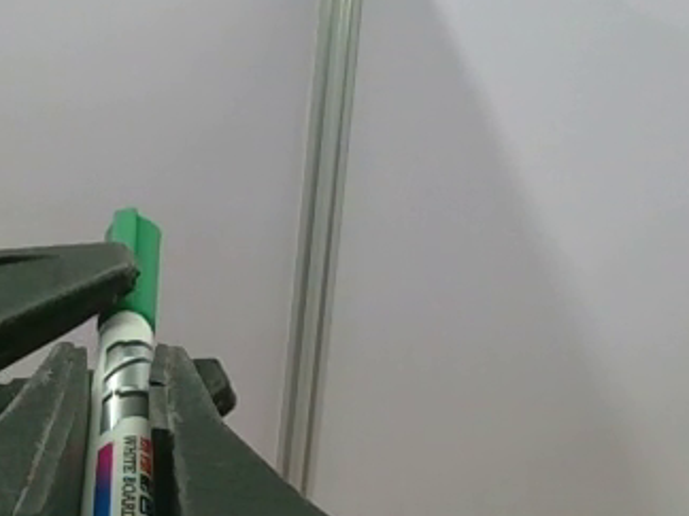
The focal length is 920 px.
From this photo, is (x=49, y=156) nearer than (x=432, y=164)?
Yes

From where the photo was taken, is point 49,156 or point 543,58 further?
point 543,58

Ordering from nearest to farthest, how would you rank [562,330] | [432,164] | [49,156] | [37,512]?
[37,512], [49,156], [562,330], [432,164]

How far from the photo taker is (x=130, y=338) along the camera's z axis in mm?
139

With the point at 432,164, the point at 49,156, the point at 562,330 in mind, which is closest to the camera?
the point at 49,156

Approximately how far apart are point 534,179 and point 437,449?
0.848 feet

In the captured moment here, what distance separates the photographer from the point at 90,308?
6.13 inches

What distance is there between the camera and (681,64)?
2.426 ft

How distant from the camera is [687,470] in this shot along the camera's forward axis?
73.2cm

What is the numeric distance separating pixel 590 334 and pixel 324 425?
0.970 ft

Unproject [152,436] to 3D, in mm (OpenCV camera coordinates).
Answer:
(-24, 22, 112)

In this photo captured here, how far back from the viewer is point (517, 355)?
82.0 centimetres

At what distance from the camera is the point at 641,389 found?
2.479 ft

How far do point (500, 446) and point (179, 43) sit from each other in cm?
45.2

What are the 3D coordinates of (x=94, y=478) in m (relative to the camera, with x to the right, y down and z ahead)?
(-0.030, 0.027, 0.107)

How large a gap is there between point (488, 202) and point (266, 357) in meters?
0.264

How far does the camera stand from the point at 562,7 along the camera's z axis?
800 mm

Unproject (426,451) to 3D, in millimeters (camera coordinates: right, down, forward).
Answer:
(71, 178, 876)

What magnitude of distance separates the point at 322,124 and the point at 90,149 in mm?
258

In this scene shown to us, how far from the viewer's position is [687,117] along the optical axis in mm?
736

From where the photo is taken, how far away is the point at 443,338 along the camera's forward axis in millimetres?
867
